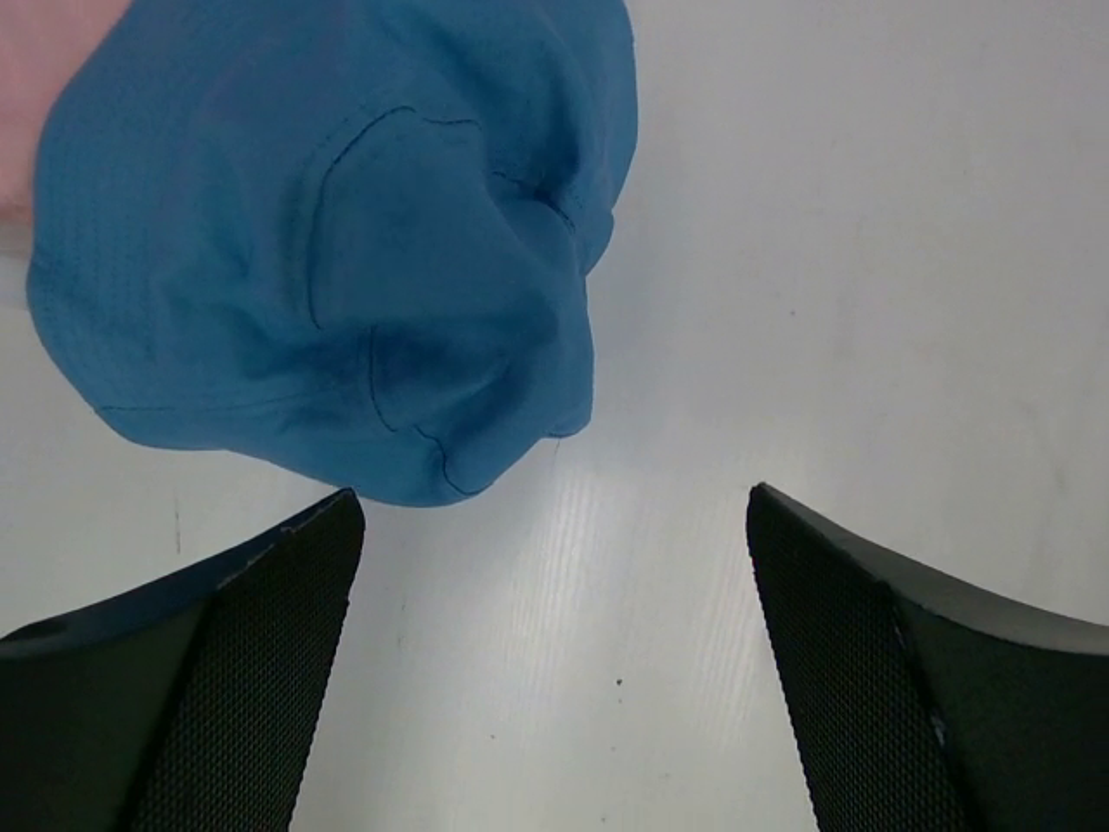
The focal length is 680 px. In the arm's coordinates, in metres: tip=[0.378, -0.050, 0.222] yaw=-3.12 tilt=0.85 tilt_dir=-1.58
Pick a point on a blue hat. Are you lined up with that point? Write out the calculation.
Blue hat: at (324, 215)
Where the gripper would land if lowered straight down: (540, 441)
Offset right in the image ≈ -0.058 m
Offset up in the image ≈ 0.070 m
Image right, in the arm's axes = (cos(yaw), sin(yaw)) = (cos(-3.12), sin(-3.12)) = (-1.000, -0.022)
Image up, in the arm's axes = (-sin(yaw), cos(yaw)) = (0.022, -1.000)
Move = offset right * image right + offset up * image up = -0.058 * (-1.000, -0.022) + 0.070 * (0.022, -1.000) = (0.060, -0.069) m
Target = tip + move = (0.378, -0.050) + (0.060, -0.069) = (0.438, -0.119) m
Distance to move = sqrt(0.060^2 + (-0.069)^2) = 0.091 m
Lined up (within 0.02 m)? 0.091 >= 0.02, so no
